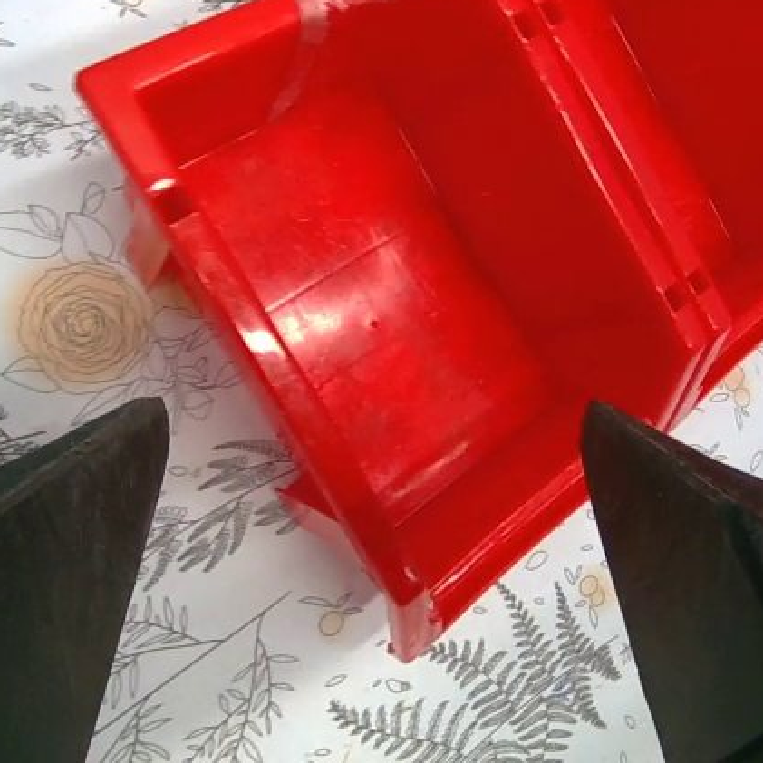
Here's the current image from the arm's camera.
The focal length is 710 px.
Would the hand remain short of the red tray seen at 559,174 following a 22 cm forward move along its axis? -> No
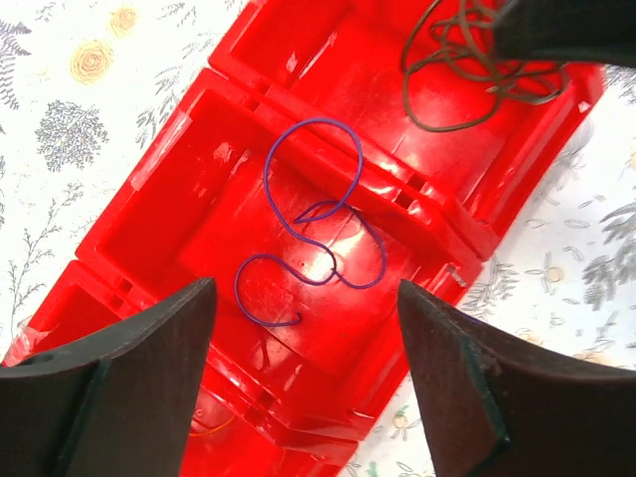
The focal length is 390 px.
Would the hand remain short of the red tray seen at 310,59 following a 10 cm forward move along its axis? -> Yes
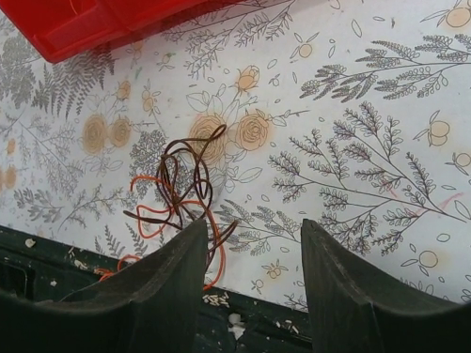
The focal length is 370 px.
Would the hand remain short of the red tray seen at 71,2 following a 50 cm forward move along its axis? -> No
